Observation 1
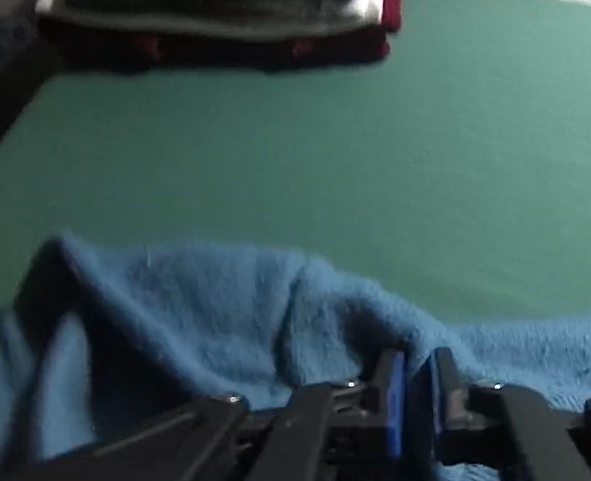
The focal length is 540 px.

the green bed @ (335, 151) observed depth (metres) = 0.315
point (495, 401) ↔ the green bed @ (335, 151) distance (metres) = 0.232
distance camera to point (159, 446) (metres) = 0.086
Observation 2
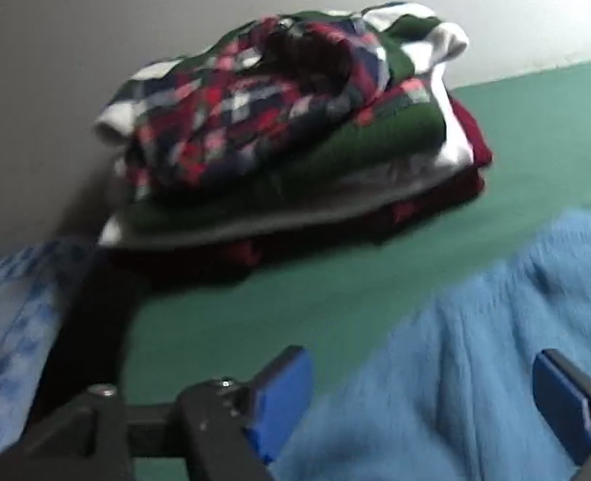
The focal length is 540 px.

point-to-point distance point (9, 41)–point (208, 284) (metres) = 0.359
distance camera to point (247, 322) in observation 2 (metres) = 0.347
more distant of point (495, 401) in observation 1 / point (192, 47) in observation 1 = point (192, 47) in observation 1
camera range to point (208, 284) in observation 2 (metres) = 0.388
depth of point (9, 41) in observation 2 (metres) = 0.493
